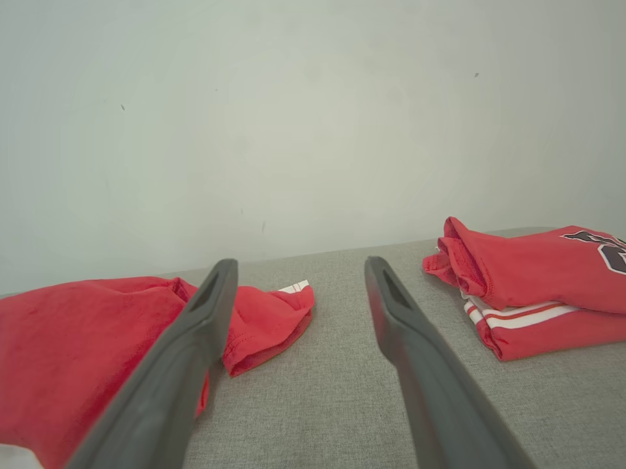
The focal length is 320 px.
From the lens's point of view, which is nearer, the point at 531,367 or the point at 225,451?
the point at 225,451

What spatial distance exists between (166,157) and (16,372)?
0.451 meters

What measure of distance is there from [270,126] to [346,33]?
17.8 centimetres

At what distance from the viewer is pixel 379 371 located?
0.234m

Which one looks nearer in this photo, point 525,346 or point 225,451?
point 225,451

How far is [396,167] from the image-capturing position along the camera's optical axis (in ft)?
1.826

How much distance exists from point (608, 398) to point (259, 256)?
20.90 inches

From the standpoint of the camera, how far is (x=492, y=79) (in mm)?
504

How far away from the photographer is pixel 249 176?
1.883 ft

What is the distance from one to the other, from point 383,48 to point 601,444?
0.525m

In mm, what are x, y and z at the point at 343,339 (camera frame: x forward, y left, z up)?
(270, -26, -90)

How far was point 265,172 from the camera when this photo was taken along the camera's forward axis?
57.0 cm

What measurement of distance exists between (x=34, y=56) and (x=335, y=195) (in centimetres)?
55.0

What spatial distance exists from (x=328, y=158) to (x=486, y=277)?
1.179 ft

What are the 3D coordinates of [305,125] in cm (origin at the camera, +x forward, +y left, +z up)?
(54.1, 1.3, 18.1)

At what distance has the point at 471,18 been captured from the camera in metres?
0.480

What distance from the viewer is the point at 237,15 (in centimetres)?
49.4

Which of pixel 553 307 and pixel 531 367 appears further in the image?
pixel 553 307

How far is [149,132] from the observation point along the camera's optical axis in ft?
1.824

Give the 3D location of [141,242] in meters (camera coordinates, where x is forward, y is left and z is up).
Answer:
(0.627, 0.340, -0.015)

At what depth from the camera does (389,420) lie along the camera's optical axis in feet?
0.649

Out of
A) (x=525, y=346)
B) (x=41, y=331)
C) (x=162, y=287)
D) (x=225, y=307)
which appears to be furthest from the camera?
(x=162, y=287)

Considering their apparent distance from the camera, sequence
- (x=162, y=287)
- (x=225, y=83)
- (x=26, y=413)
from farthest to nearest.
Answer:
(x=225, y=83), (x=162, y=287), (x=26, y=413)
